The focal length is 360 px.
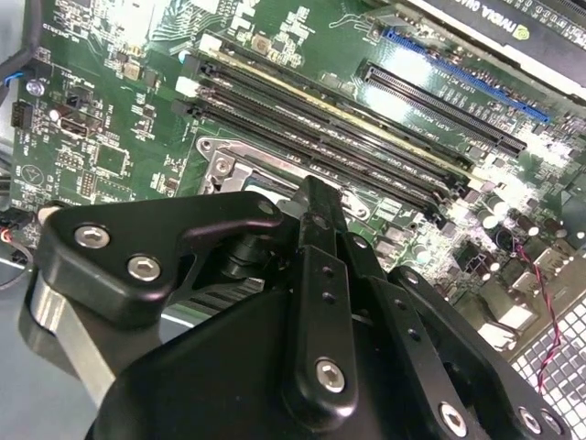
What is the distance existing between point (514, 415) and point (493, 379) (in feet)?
0.036

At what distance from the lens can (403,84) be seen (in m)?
0.173

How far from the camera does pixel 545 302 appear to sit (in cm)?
20.8

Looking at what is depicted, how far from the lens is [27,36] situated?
160mm

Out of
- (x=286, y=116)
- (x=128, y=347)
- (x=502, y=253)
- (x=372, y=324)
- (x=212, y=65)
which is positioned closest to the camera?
(x=128, y=347)

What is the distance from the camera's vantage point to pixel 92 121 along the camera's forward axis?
0.609ft

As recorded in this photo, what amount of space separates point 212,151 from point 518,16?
0.143 metres

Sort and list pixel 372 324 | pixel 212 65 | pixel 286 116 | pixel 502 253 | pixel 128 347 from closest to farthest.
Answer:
pixel 128 347 < pixel 372 324 < pixel 212 65 < pixel 286 116 < pixel 502 253

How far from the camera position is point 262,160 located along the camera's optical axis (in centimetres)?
19.6

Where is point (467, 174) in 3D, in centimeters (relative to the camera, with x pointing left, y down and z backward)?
(-8.7, -2.1, -17.8)

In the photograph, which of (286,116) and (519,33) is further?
(286,116)

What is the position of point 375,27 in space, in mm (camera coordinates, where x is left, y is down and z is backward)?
(-39, -87, -165)

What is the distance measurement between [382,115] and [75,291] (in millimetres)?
159

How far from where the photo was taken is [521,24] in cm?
10.2

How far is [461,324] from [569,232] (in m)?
0.146

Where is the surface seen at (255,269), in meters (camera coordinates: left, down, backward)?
(0.011, 0.016, -0.111)

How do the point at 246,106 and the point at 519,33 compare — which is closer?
the point at 519,33

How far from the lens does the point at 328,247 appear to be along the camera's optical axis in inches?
4.42

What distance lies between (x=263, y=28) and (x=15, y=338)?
20.4cm

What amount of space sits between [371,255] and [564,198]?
0.499 ft

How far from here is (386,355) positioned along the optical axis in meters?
0.082

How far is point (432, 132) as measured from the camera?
187 mm

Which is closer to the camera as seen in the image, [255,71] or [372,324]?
[372,324]
